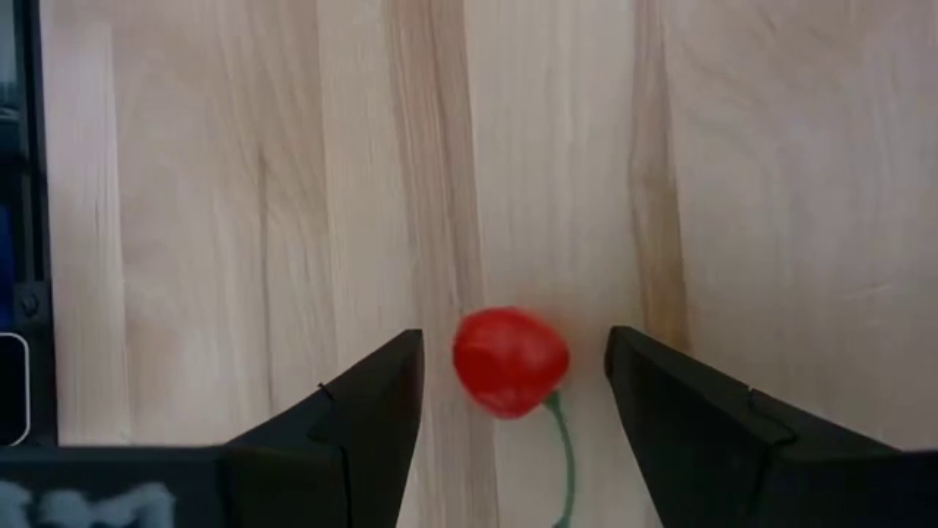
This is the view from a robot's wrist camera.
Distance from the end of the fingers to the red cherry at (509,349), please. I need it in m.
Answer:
0.012 m
